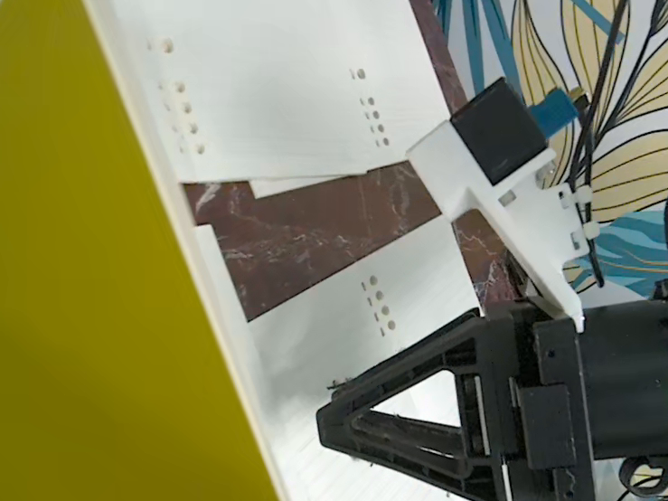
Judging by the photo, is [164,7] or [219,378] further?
[164,7]

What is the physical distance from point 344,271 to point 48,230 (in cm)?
27.0

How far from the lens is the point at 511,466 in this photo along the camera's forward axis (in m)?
0.232

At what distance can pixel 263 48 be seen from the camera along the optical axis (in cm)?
36.5

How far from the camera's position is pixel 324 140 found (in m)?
0.385

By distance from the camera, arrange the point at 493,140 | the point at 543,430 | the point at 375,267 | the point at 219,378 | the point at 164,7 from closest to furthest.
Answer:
1. the point at 219,378
2. the point at 543,430
3. the point at 493,140
4. the point at 164,7
5. the point at 375,267

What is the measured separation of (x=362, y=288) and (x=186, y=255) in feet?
0.956

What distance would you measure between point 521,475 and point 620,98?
493 millimetres

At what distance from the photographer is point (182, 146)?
0.950 feet

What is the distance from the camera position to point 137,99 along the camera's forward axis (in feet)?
0.267

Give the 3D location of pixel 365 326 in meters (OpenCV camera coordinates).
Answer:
(0.019, 0.044, 0.359)

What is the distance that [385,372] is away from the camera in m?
0.252

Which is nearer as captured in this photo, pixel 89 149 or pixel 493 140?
pixel 89 149

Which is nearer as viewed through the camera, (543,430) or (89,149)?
(89,149)

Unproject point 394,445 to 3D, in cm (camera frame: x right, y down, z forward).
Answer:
(2.6, 7.9, 25.2)

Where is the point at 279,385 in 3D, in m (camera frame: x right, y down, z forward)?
(-0.026, 0.062, 0.287)

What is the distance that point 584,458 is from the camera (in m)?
0.217

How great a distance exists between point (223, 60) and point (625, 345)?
0.774 feet

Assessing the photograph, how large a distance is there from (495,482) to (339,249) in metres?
0.172

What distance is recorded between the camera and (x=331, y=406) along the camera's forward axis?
0.844 feet

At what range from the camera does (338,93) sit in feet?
1.369

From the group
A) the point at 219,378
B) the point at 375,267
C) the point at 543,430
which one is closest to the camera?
the point at 219,378

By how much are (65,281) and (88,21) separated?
3.6cm
